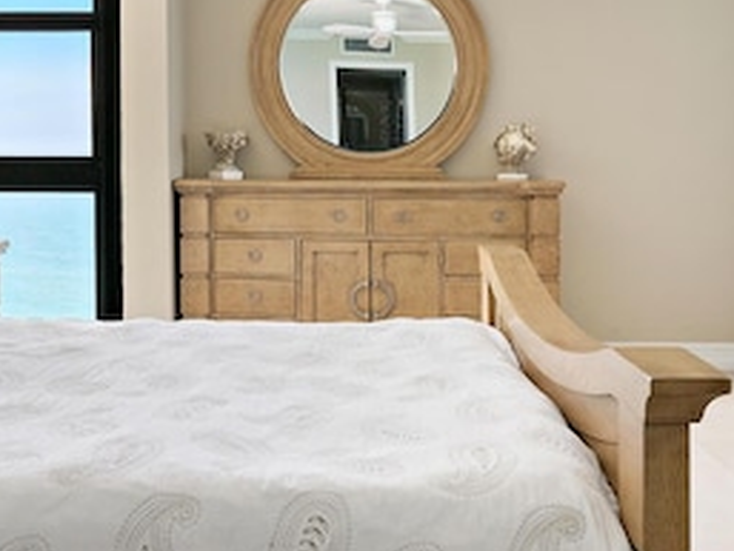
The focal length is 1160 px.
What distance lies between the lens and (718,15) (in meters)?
6.04

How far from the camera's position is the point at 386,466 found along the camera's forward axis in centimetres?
174

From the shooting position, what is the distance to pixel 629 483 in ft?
5.71

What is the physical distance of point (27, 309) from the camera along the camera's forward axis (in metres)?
5.60

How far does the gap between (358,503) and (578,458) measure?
40 centimetres

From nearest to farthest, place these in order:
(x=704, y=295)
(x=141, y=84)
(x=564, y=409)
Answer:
(x=564, y=409) → (x=141, y=84) → (x=704, y=295)

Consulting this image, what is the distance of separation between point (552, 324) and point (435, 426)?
0.59 m

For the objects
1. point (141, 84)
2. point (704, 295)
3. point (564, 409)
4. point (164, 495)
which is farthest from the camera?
point (704, 295)

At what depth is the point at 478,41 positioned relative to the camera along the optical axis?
19.4 feet

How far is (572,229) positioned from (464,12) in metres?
1.25

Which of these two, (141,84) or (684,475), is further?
(141,84)

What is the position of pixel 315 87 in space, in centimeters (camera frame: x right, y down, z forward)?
(-27, -96, 586)

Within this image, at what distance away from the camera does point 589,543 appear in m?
1.61

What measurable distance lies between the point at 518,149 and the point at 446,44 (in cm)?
66

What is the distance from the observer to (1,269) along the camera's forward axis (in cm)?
554

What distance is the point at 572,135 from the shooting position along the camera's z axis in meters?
6.03

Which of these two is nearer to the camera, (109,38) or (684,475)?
(684,475)

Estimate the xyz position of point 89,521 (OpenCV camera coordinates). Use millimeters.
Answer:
(-377, 333, 1560)

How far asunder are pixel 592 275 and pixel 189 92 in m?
2.29

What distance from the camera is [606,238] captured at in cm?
610

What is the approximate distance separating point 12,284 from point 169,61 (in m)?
1.36

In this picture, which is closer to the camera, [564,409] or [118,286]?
[564,409]

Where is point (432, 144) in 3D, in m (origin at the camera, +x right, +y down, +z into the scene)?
(0.33, -0.67, 5.92)
